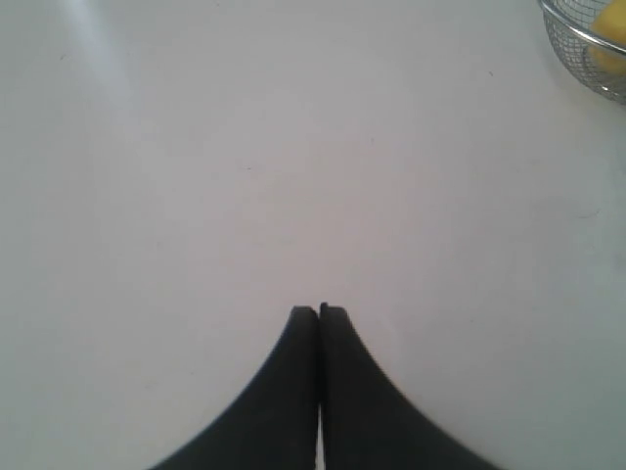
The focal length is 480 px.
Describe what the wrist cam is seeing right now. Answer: A mostly empty pale surface with dark gripper fingers at the bottom edge and part of a mesh container holding something yellow in the top right corner.
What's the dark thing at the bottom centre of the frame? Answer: It looks like the gripper's own dark fingers.
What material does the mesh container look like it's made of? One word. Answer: Metal
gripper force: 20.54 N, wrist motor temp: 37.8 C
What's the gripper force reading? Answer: 20.54 N
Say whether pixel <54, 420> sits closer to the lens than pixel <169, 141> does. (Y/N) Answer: Y
